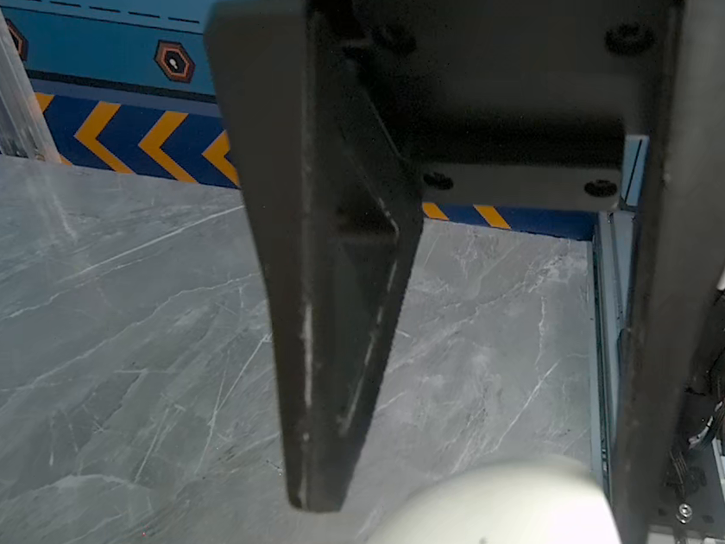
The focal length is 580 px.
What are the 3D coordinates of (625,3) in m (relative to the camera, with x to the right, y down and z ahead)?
(0.040, -0.038, 0.085)

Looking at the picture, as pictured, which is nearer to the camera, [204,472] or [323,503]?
[323,503]

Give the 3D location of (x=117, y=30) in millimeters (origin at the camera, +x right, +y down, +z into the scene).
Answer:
(-257, -247, 760)

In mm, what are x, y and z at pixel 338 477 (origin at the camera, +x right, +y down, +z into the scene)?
(-4, 35, 107)

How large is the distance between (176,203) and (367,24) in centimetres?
65.1

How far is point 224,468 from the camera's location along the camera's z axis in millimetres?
447

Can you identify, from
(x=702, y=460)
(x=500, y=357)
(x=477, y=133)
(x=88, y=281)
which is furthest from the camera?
(x=88, y=281)

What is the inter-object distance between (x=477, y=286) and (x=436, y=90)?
488mm

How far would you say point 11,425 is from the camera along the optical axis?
1.625ft

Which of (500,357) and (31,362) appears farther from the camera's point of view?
(31,362)

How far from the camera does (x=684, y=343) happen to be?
77 millimetres

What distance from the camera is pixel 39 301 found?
1.986 feet

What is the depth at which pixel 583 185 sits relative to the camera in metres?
0.129

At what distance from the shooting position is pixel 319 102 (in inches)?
4.06

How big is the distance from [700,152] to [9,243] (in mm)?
712

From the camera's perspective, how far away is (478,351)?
518mm

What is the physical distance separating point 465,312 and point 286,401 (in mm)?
473

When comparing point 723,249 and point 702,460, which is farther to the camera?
point 702,460

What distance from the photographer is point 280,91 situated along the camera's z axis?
0.334 feet

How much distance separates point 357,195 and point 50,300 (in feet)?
1.836

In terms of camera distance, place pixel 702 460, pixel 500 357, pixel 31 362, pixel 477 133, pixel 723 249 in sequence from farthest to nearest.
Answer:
pixel 31 362
pixel 500 357
pixel 702 460
pixel 477 133
pixel 723 249

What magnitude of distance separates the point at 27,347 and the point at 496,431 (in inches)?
15.61

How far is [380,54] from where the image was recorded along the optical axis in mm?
111
